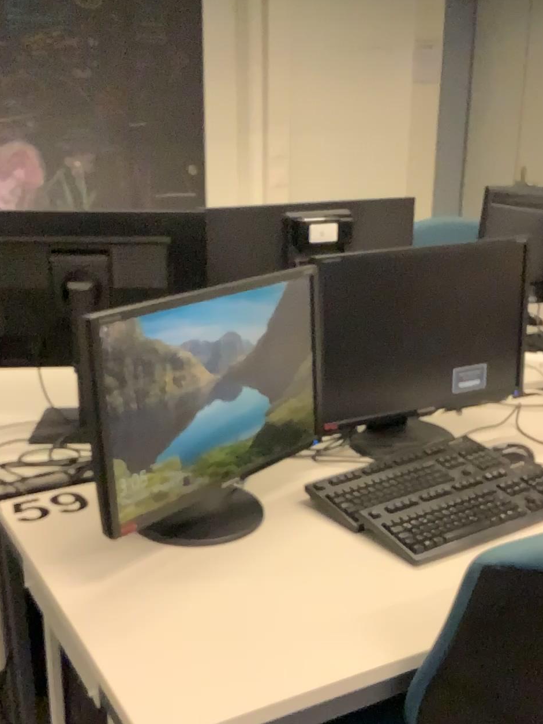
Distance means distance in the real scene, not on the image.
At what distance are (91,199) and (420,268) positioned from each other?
9.84ft

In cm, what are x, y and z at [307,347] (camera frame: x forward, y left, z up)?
(182, -7, 3)

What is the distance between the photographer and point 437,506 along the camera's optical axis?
66.7 inches

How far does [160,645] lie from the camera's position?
1.33 meters

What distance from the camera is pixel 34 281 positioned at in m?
2.08

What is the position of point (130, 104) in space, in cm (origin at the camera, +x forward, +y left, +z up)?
(469, 69, 126)

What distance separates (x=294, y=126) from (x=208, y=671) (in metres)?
4.13

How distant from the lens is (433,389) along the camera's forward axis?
203cm

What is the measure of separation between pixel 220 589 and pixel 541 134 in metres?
3.85

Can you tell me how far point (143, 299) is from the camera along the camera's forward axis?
196 cm

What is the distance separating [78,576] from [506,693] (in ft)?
2.33

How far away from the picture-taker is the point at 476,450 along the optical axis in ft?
6.38

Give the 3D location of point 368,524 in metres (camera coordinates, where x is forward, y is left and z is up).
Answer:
(1.65, -0.17, -0.29)

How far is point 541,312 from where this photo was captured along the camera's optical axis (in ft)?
8.85

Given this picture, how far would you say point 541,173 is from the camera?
4.71 meters

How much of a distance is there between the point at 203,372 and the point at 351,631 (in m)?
0.51

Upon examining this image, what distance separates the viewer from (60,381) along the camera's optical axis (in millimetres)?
2361
